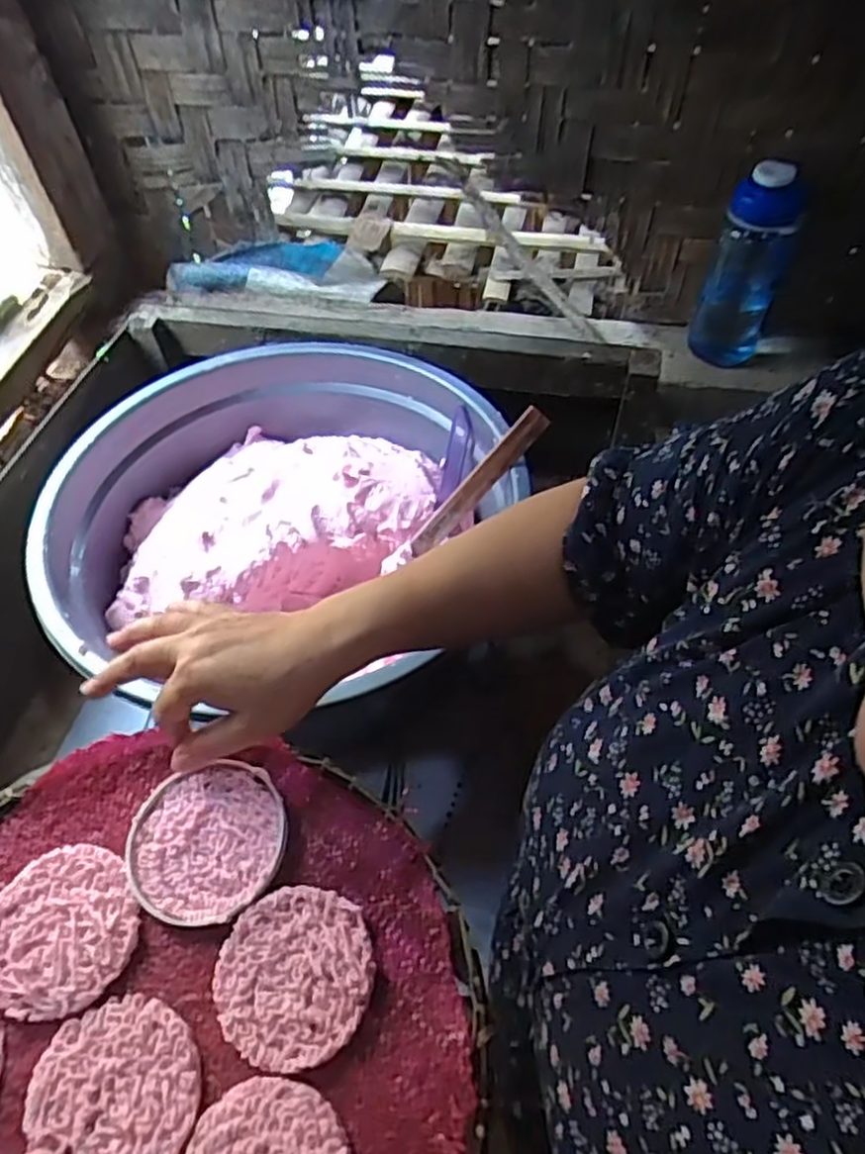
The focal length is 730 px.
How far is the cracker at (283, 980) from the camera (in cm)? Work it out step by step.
Edges: (292, 886), (292, 1074)
Real size ≈ 9.6 cm
Apparent size = 1074 − 886 = 188 px
Depth = focal length × real size / apparent size = 730 × 9.6 / 188 = 37.3 cm
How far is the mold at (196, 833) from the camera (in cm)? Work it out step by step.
Edges: (222, 759), (222, 924)
Real size ≈ 9.3 cm
Apparent size = 924 − 759 = 165 px
Depth = focal length × real size / apparent size = 730 × 9.3 / 165 = 41.1 cm
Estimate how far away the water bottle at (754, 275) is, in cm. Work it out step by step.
Edges: (781, 160), (715, 366)
Real size ≈ 22.1 cm
Apparent size = √((781 − 715)² + (366 − 160)²) = 216 px
Depth = focal length × real size / apparent size = 730 × 22.1 / 216 = 74.7 cm
